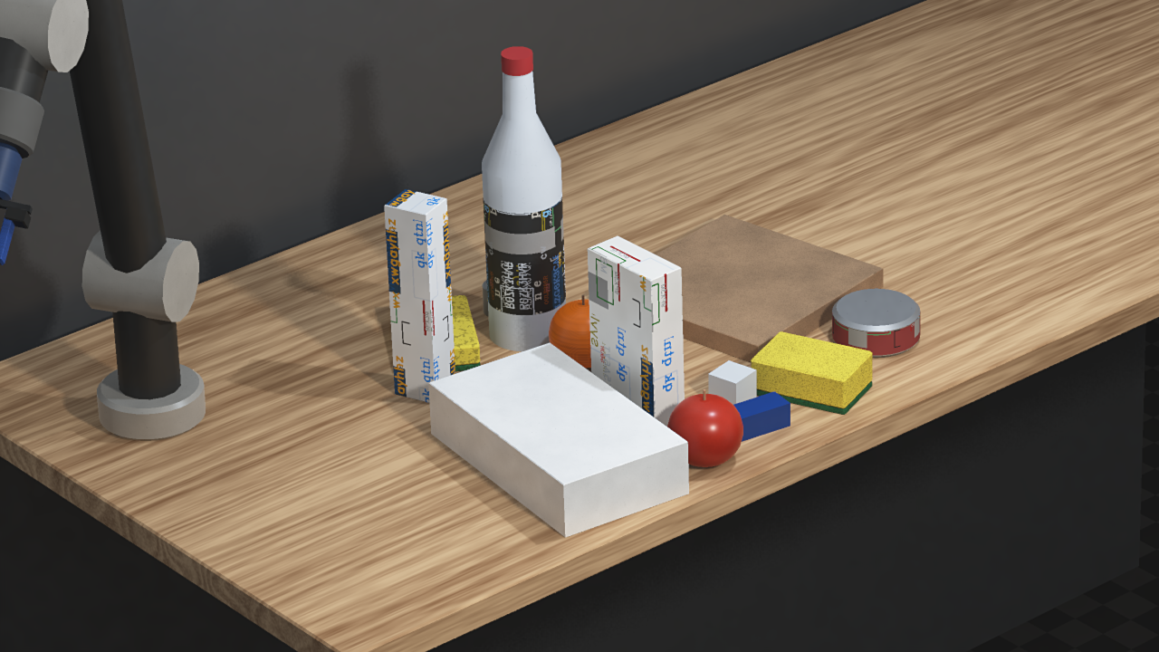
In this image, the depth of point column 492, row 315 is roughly 15.2ft.
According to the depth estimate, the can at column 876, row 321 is 15.0ft from the camera.
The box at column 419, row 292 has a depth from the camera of 14.7ft.
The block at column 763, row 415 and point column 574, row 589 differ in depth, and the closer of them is the block at column 763, row 415.
